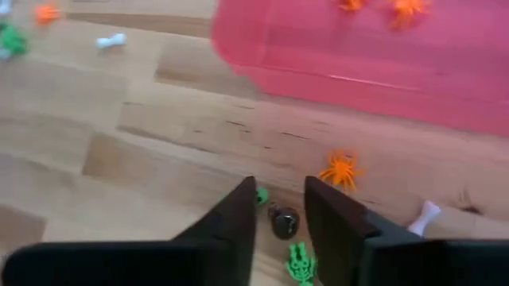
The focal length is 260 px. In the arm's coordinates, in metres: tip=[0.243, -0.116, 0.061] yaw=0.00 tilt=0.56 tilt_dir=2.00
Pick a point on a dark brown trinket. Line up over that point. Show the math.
Dark brown trinket: pixel (284, 222)
Spot straight below the gripper: (300, 184)
Error right in the picture: about -0.010 m
Error up in the picture: about -0.025 m
Picture right, in the arm's axes = (cos(yaw), sin(yaw)) = (cos(0.00), sin(0.00)) = (1.000, 0.000)
Picture up, in the arm's axes = (-sin(yaw), cos(yaw)) = (0.000, 1.000)
Move = error right * picture right + error up * picture up = -0.010 * (1.000, 0.000) + (-0.025) * (0.000, 1.000) = (-0.010, -0.025) m
Goal = tip + move = (0.243, -0.116) + (-0.010, -0.025) = (0.233, -0.141) m
Distance to move = sqrt((-0.010)^2 + (-0.025)^2) = 0.027 m
Already lined up (within 0.02 m)? 0.027 >= 0.02, so no
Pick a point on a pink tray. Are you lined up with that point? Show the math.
Pink tray: pixel (382, 63)
Spot straight below the gripper: (300, 184)
Error right in the picture: about 0.057 m
Error up in the picture: about 0.082 m
Picture right, in the arm's axes = (cos(yaw), sin(yaw)) = (cos(0.00), sin(0.00)) = (1.000, 0.000)
Picture up, in the arm's axes = (-sin(yaw), cos(yaw)) = (0.000, 1.000)
Move = error right * picture right + error up * picture up = 0.057 * (1.000, 0.000) + 0.082 * (0.000, 1.000) = (0.057, 0.082) m
Goal = tip + move = (0.243, -0.116) + (0.057, 0.082) = (0.300, -0.034) m
Distance to move = sqrt(0.057^2 + 0.082^2) = 0.100 m
Lined up (within 0.02 m)? 0.100 >= 0.02, so no
